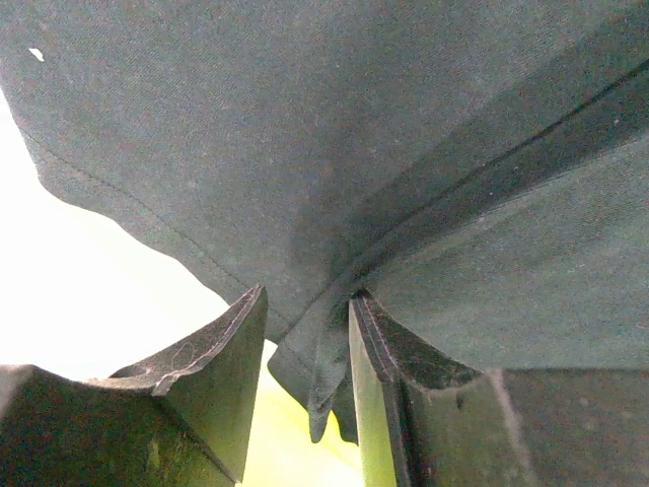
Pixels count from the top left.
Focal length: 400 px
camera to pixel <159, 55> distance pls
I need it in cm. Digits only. 13.3
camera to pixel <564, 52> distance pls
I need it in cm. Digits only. 10.3
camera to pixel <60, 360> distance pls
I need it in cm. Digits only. 29.0
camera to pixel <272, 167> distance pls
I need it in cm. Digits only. 14.7
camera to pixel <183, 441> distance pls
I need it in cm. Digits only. 6.1
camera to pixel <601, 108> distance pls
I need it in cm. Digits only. 10.9
